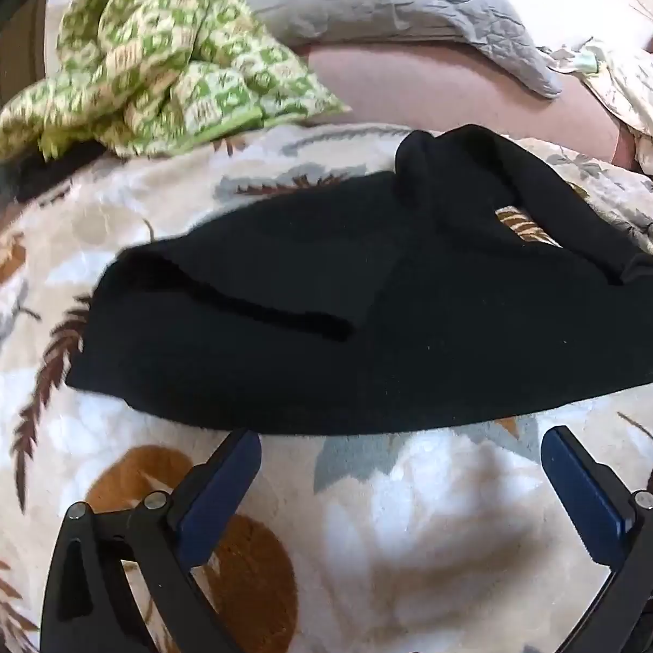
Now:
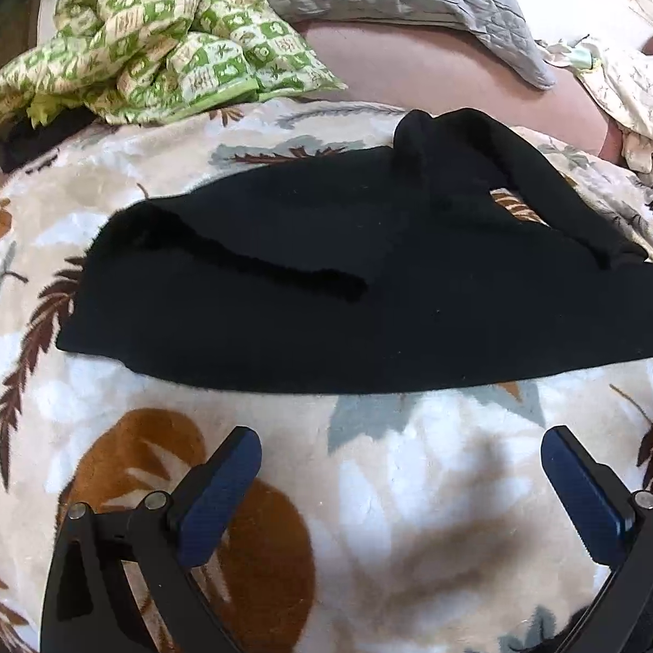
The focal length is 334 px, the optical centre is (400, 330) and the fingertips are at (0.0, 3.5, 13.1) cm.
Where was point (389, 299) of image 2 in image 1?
[381, 336]
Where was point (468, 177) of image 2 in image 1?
[472, 198]
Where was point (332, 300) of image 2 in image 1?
[323, 339]
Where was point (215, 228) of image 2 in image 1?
[208, 271]
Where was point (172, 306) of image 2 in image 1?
[171, 348]
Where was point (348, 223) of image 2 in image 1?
[338, 260]
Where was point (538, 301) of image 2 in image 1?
[541, 328]
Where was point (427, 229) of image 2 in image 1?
[425, 258]
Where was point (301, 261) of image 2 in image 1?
[290, 303]
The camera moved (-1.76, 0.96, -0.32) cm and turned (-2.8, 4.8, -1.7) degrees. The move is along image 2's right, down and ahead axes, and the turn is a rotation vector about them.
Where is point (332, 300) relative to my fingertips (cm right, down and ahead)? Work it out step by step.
Match in image 1: (323, 339)
Lens distortion: small
With the camera's turn undone = (323, 339) rotated by (2.8, -4.8, 1.7) degrees = (293, 320)
Shift in x = 293 - 332 = -39 px
Pixels from centre = 293 - 400 = -107 px
Depth = (focal length · move right - pixels from centre · move ahead) / shift = (334 · (-1.76) - (-107) · (-0.32)) / (-39) = (-587.84 - 34.24) / (-39) = -622.08 / (-39) = 16.0 cm
Right of the camera = (x - centre x) · depth / focal length = (332 - 400) · 16.0 / 334 = -3.3 cm
Down from the camera = (y - centre y) · depth / focal length = (300 - 330) · 16.0 / 334 = -1.4 cm
Offset = (right, down, depth) - fingertips = (-3.3, -1.4, 16.0) - (0.0, 3.5, 13.1) = (-3.3, -4.9, 2.9) cm
Is that point where the fingertips would close? no
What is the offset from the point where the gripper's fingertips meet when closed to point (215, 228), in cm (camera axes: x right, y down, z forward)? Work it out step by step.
Match in image 1: (208, 271)
Lens distortion: large, but it has little effect on this depth
With the camera's turn undone = (208, 271) rotated by (2.8, -4.8, 1.7) degrees = (169, 244)
Shift in x = 169 - 215 = -46 px
Pixels from centre = 169 - 400 = -231 px
Depth = (focal length · move right - pixels from centre · move ahead) / shift = (334 · (-1.76) - (-231) · (-0.32)) / (-46) = (-587.84 - 73.92) / (-46) = -661.76 / (-46) = 14.4 cm
Right of the camera ≈ -9.4 cm
Down from the camera ≈ -5.2 cm
Offset = (right, down, depth) - fingertips = (-9.4, -5.2, 14.4) - (0.0, 3.5, 13.1) = (-9.4, -8.7, 1.3) cm
Is that point where the fingertips would close? no
